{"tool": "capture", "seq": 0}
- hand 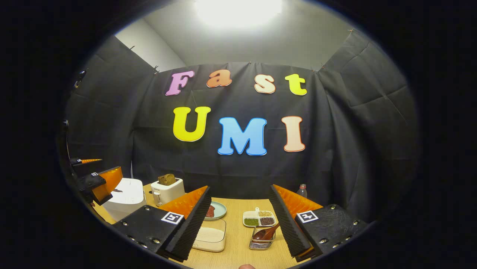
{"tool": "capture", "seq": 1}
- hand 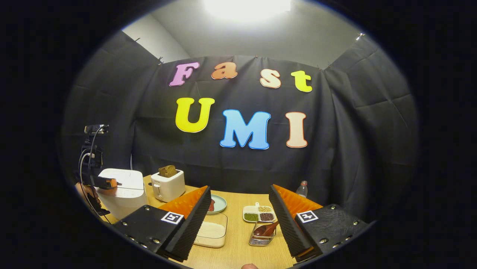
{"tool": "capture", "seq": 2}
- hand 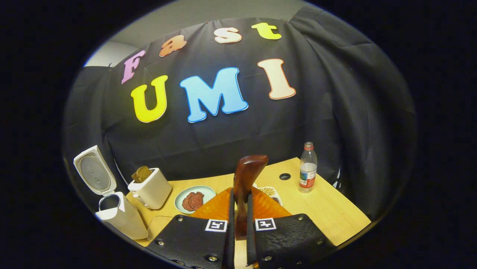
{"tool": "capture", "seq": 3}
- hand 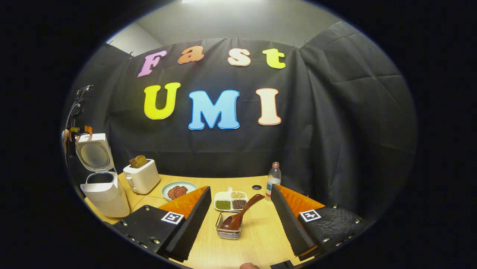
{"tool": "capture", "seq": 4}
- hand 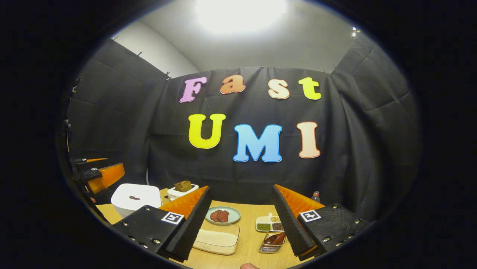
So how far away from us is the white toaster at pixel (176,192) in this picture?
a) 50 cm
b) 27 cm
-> a) 50 cm
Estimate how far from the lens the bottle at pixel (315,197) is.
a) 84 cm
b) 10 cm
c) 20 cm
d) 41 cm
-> d) 41 cm
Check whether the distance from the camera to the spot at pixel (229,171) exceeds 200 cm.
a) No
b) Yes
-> a) No
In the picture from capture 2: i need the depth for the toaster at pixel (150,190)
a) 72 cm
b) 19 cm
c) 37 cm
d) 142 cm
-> c) 37 cm
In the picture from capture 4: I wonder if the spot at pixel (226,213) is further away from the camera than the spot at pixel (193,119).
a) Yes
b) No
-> b) No
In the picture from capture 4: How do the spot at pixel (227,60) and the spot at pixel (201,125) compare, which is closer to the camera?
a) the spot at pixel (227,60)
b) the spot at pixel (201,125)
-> b) the spot at pixel (201,125)
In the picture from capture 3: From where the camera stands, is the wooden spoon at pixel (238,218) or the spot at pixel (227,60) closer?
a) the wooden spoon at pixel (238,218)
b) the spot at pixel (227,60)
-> a) the wooden spoon at pixel (238,218)
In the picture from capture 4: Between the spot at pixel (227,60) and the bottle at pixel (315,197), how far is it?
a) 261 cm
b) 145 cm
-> a) 261 cm
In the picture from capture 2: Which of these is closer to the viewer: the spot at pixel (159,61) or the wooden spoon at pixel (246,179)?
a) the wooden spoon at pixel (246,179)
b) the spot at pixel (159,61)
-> a) the wooden spoon at pixel (246,179)
